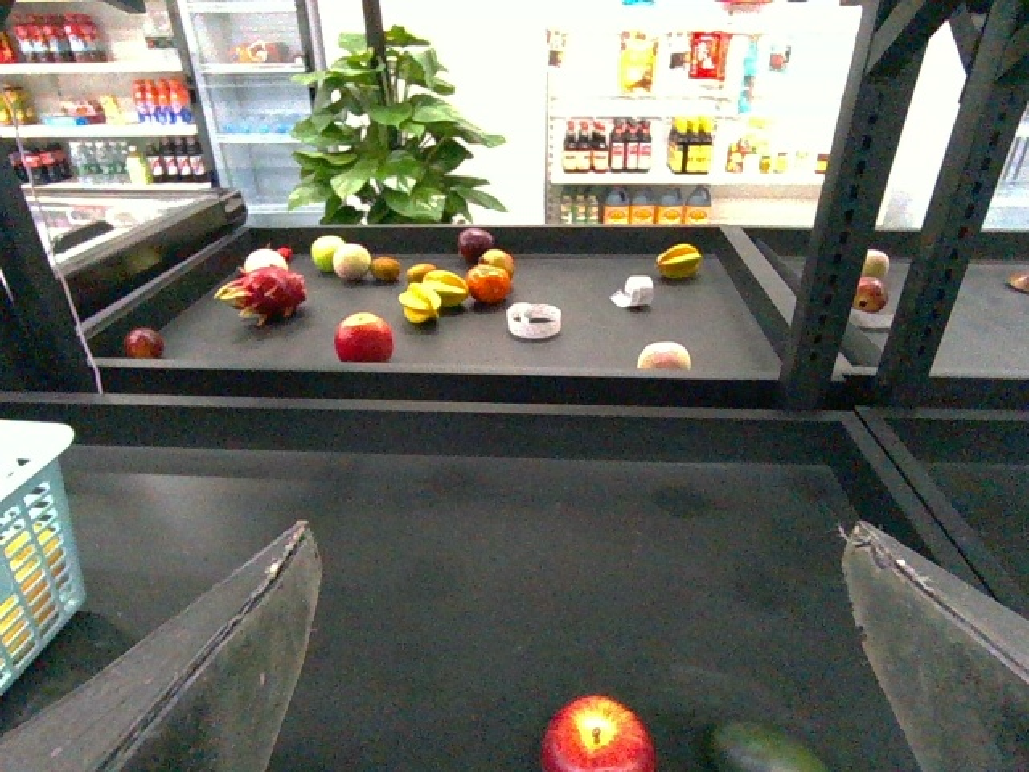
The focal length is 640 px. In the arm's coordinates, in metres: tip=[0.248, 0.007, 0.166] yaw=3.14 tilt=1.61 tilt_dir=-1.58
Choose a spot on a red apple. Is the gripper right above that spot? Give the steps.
Red apple: pixel (597, 737)
Going straight down, the gripper lands: below the image
Gap right in the image ≈ 0.039 m
Gap up in the image ≈ 0.203 m
Image right, in the arm's axes = (cos(yaw), sin(yaw)) = (cos(3.14), sin(3.14)) = (-1.000, 0.002)
Image up, in the arm's axes = (-sin(yaw), cos(yaw)) = (-0.002, -1.000)
Move = gap right * image right + gap up * image up = 0.039 * (-1.000, 0.002) + 0.203 * (-0.002, -1.000) = (-0.039, -0.203) m
Target = tip + move = (0.248, 0.007) + (-0.039, -0.203) = (0.209, -0.196) m
Length of the move = sqrt((-0.039)^2 + (-0.203)^2) = 0.207 m
Lined up (within 0.02 m)? 0.207 >= 0.02, so no
